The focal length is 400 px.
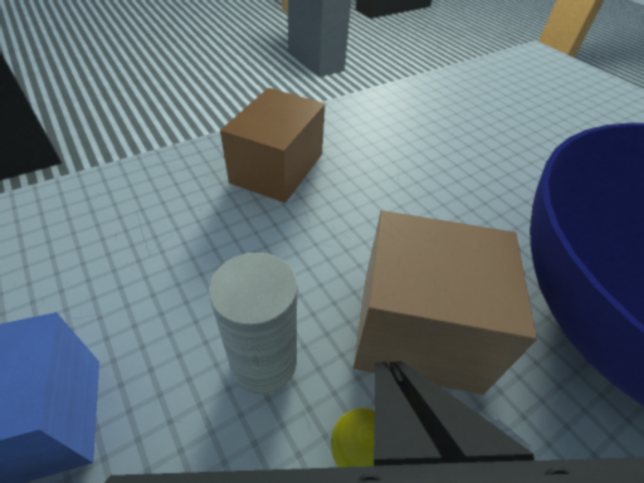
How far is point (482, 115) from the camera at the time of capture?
0.373 m

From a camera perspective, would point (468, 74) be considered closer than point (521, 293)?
No

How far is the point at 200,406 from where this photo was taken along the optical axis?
0.186 metres

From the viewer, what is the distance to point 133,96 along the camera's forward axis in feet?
6.931

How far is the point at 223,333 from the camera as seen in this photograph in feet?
0.512

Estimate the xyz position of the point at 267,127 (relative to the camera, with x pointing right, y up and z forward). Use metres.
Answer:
(-0.036, 0.075, 0.262)

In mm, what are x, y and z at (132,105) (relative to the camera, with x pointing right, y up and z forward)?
(-985, 710, 2055)

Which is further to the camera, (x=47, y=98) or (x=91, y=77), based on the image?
(x=91, y=77)

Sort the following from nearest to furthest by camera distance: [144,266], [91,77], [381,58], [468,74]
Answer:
1. [144,266]
2. [468,74]
3. [91,77]
4. [381,58]

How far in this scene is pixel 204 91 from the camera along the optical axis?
2.183 metres

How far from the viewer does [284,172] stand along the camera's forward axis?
260mm

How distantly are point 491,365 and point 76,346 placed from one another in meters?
0.183

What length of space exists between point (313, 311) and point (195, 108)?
208.3 centimetres

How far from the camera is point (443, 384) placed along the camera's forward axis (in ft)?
0.641

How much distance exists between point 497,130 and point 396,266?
24.9 centimetres

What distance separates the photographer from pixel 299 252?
251 mm

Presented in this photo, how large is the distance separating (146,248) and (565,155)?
9.87 inches

